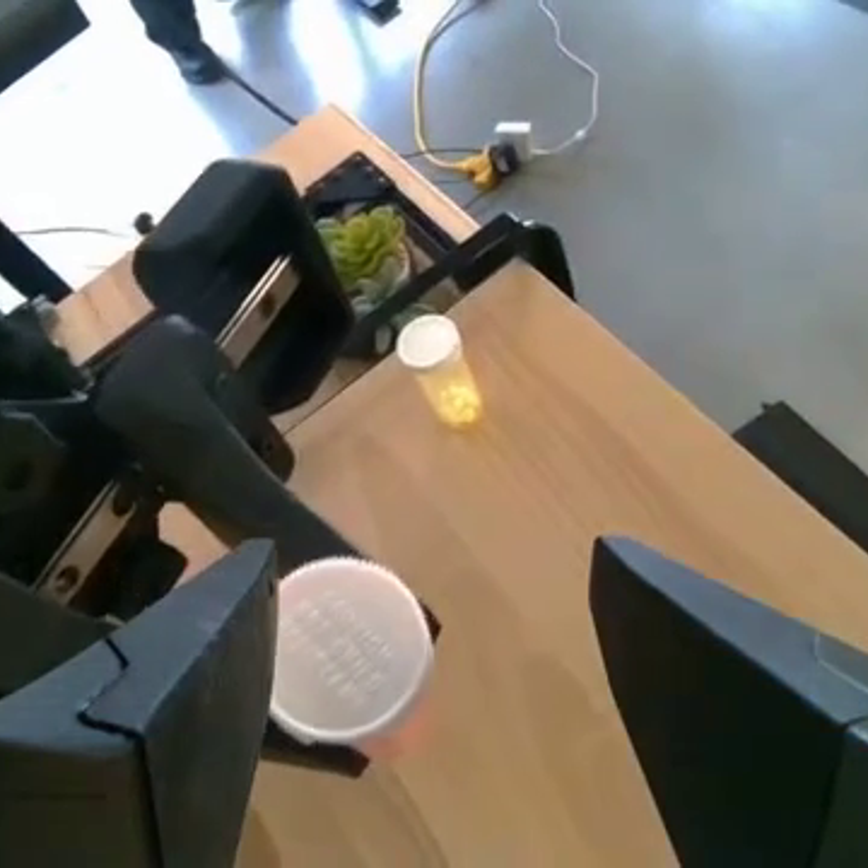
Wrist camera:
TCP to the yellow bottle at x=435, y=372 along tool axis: 22.1 cm
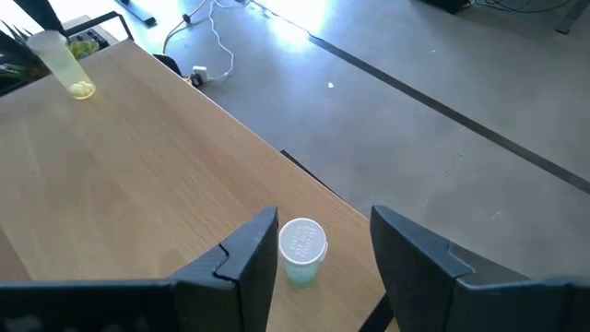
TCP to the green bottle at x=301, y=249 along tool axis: 3.6 cm
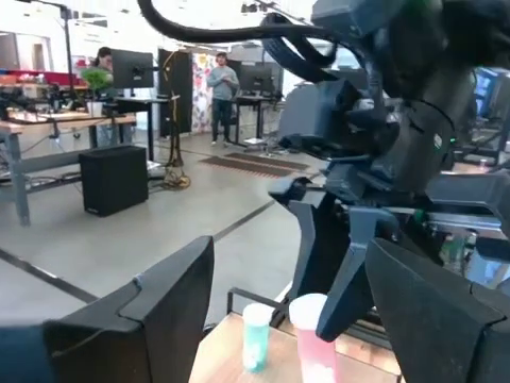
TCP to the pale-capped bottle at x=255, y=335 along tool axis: 16.7 cm
